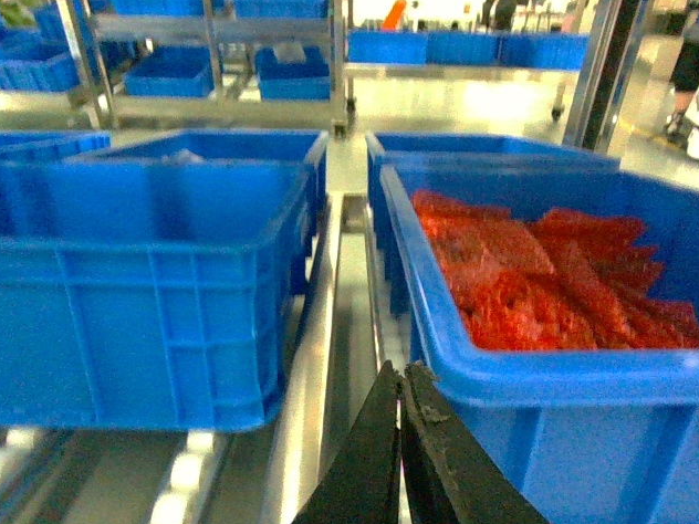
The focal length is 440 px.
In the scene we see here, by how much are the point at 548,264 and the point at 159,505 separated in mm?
414

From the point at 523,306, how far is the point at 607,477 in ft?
0.50

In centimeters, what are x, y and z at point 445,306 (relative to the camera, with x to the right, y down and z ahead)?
(4.8, 2.2, 22.1)

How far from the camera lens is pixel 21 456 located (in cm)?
35.7

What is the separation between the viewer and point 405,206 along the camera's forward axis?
0.39m

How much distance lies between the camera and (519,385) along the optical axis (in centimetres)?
17.3

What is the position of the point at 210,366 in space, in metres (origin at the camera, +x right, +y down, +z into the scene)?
(-0.105, 0.080, 0.338)

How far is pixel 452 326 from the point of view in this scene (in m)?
0.20

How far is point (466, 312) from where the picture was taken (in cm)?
39.3

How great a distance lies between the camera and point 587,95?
839 mm

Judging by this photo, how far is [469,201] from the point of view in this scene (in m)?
0.63

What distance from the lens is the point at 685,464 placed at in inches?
8.36

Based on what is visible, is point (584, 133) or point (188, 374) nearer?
point (188, 374)

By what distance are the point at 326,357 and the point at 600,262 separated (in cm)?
35.0

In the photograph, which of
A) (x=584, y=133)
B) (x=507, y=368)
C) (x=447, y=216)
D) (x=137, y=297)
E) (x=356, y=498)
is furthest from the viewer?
(x=584, y=133)

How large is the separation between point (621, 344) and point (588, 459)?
0.658 feet

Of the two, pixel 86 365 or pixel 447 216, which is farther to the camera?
pixel 447 216

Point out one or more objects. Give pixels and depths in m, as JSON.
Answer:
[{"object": "blue crate", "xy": [525, 373], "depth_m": 0.175}, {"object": "box", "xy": [139, 284], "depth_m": 0.306}]
